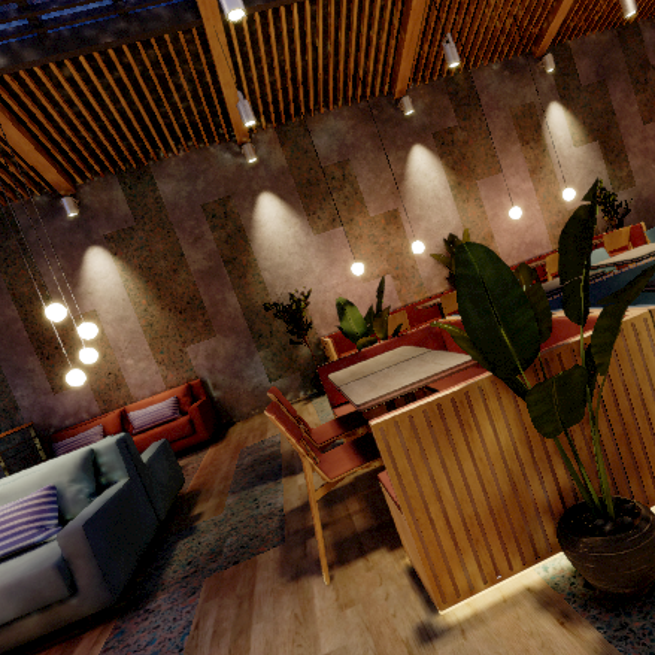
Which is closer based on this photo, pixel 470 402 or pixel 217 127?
pixel 470 402

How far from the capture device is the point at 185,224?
7.69 m

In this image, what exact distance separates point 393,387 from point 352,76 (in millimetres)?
6820

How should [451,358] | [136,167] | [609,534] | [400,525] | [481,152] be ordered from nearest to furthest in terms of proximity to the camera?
1. [609,534]
2. [400,525]
3. [451,358]
4. [136,167]
5. [481,152]

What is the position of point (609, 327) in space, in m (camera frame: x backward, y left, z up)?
(-1.23, -0.77, 0.00)

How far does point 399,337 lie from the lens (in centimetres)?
407

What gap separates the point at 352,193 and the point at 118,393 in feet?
15.9

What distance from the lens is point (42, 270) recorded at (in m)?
7.49

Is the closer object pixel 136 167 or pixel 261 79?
pixel 261 79

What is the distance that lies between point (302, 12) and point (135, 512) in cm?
615

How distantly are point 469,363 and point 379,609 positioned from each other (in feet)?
3.80

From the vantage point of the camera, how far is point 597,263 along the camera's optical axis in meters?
4.27

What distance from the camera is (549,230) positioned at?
328 inches

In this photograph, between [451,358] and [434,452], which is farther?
[451,358]

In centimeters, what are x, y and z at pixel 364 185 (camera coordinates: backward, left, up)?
(-798, -65, 234)

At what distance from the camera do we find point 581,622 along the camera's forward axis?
4.79 ft

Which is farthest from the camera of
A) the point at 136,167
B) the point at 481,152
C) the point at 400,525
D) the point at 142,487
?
the point at 481,152

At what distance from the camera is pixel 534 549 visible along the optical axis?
176 centimetres

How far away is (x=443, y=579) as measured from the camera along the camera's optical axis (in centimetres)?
171

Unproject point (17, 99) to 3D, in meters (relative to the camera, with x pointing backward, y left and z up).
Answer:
(-6.16, 3.66, 2.71)

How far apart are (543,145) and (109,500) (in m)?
8.55

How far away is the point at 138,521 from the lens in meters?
3.38

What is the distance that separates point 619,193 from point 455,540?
8.98 meters
